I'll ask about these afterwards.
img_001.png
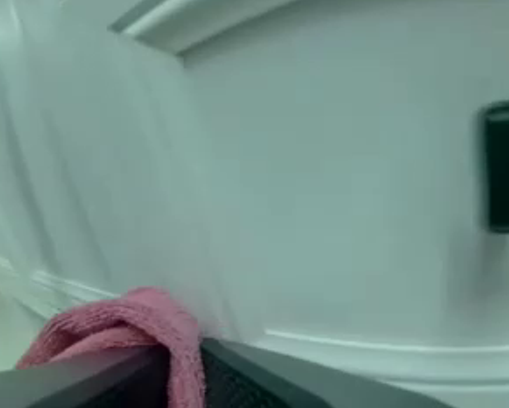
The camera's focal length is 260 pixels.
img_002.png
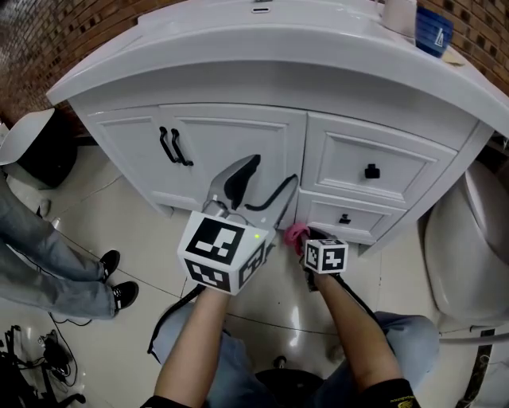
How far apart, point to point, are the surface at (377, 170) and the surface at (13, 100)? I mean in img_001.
approximately 20.7 cm
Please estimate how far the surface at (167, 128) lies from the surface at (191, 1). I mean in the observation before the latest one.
approximately 4.5 cm
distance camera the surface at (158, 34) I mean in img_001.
approximately 7.6 cm
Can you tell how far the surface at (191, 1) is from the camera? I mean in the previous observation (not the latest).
approximately 6.7 cm
